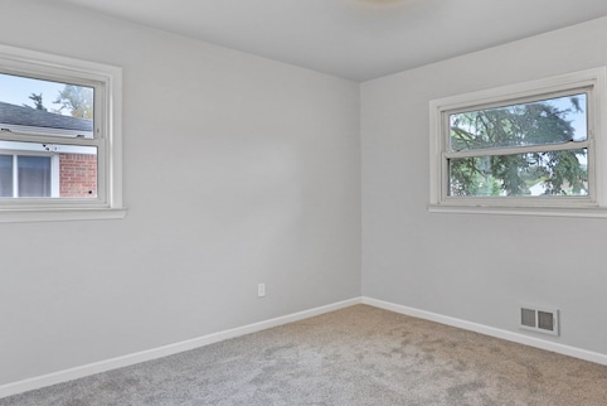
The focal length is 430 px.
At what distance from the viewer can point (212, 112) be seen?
3522mm

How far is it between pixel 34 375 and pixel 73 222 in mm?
952

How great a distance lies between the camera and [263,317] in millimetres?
3860

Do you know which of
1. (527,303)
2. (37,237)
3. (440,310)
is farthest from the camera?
(440,310)

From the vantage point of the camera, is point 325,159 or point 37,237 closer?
point 37,237

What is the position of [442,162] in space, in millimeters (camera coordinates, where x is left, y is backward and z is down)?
(-1282, -3922, -377)

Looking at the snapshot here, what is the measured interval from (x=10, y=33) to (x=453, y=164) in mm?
3430

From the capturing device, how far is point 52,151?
2.88 metres

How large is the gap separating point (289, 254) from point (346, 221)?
2.64 ft

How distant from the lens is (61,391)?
2.71 m

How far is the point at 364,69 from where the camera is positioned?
13.7 feet

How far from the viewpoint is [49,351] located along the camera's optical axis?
2807 mm

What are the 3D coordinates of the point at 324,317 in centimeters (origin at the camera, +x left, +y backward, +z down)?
(-21, -418, 110)

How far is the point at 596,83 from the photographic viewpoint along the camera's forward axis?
291 cm

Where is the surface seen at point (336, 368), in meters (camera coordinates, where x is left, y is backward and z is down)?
(-0.23, -2.96, 1.13)

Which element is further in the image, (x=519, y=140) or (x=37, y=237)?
(x=519, y=140)

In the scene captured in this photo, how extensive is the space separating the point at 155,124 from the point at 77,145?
0.53 metres

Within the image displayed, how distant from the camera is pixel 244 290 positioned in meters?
3.73

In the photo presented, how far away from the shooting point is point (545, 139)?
10.7 feet

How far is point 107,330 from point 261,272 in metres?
1.29

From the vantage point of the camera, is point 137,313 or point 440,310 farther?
point 440,310

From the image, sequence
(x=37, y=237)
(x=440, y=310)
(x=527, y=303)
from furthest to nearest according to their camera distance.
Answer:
(x=440, y=310), (x=527, y=303), (x=37, y=237)

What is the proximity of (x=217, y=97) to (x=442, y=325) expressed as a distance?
2.77 m
